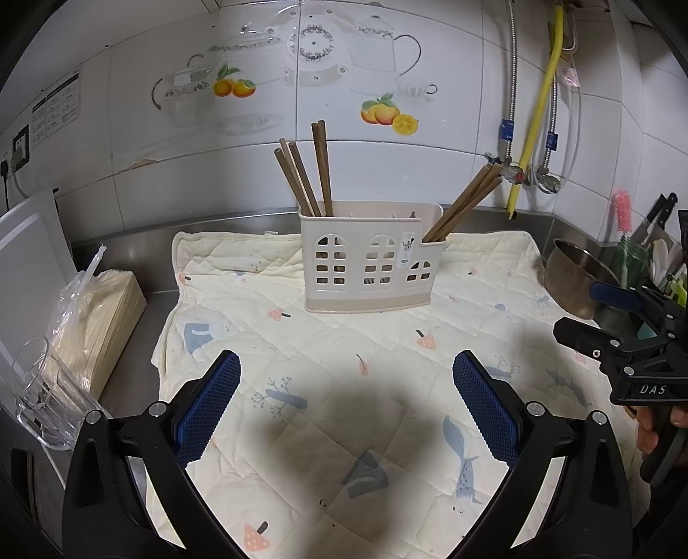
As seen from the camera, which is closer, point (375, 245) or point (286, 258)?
point (375, 245)

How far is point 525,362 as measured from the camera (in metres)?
0.288

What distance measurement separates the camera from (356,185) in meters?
0.418

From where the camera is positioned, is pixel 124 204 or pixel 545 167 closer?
pixel 124 204

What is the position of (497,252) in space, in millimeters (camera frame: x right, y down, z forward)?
(322, -54, 500)

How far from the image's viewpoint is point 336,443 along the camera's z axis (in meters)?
0.213

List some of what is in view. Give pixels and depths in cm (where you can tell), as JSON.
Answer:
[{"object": "cream utensil holder", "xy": [370, 258], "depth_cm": 33.0}, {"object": "clear glass", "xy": [41, 396]}, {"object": "quilted mat", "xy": [327, 344], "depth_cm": 32.1}]

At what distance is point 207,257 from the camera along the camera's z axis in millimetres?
371

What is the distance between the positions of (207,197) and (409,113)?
353mm

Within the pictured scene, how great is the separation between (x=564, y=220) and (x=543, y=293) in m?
0.258

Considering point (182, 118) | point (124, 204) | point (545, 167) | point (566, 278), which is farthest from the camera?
point (545, 167)

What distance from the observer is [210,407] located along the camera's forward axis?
0.078 metres

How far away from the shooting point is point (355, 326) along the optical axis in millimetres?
352

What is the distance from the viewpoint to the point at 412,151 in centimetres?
40.2

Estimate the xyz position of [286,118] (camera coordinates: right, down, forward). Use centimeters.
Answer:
(-8.9, -23.6, 33.3)

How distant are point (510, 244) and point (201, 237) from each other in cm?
60.1

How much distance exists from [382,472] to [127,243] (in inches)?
19.53

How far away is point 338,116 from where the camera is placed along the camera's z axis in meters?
0.349
